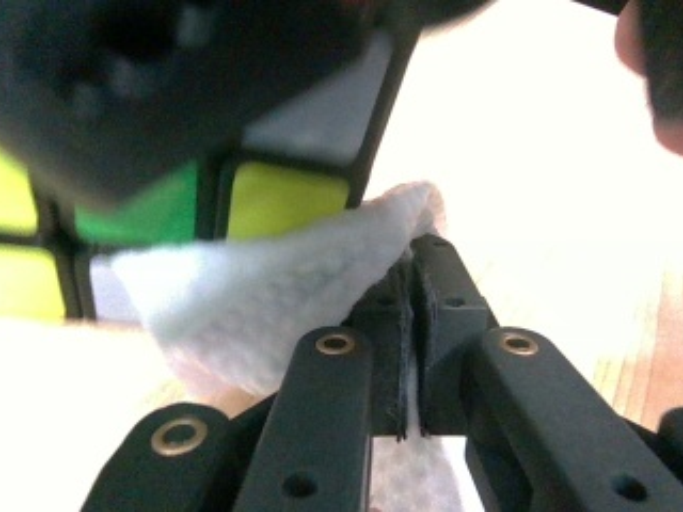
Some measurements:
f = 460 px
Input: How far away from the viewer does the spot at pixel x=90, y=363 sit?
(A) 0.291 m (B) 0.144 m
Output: B
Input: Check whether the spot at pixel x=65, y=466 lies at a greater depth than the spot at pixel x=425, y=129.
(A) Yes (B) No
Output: B
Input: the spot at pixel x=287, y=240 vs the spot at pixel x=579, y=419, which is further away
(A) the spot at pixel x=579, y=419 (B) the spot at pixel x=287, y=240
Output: B
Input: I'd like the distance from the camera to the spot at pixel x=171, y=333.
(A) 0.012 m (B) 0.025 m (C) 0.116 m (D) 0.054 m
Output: C
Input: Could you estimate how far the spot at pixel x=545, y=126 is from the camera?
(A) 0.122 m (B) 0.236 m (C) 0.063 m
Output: B
